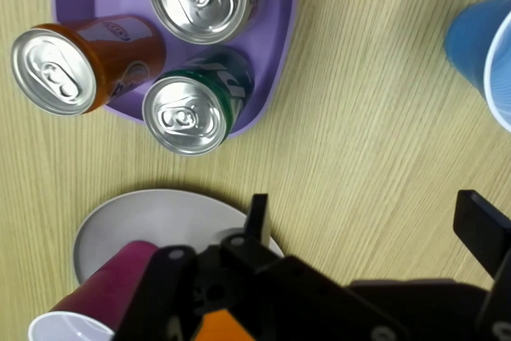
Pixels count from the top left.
I'd like the distance from the camera to the gray plate at [164, 217]. Tell me briefly.

About 15.2 in.

The Sprite can at [198, 95] — how wide is it in reality? Tell me briefly.

About 2.0 in.

Where along the depth axis is the silver lid at [53, 72], counting from the camera? Tell me briefly.

Around 8.4 in.

At what distance from the camera does the purple tray at [263, 40] appear? Tell me briefly.

Looks like 11.7 in.

